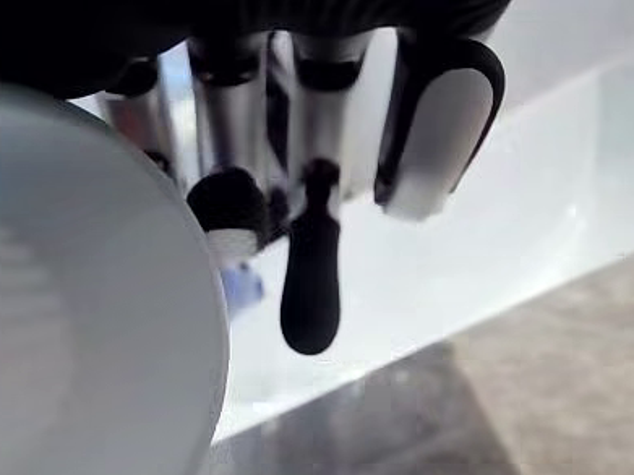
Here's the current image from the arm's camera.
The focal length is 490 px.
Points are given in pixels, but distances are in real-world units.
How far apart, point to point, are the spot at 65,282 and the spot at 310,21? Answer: 0.050 meters.
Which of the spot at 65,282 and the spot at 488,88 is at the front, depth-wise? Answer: The spot at 65,282.
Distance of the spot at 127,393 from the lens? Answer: 0.065 meters.
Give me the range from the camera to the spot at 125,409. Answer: 0.065 meters.
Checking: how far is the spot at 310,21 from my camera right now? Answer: 0.072 meters.
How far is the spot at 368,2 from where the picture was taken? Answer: 0.070 meters.
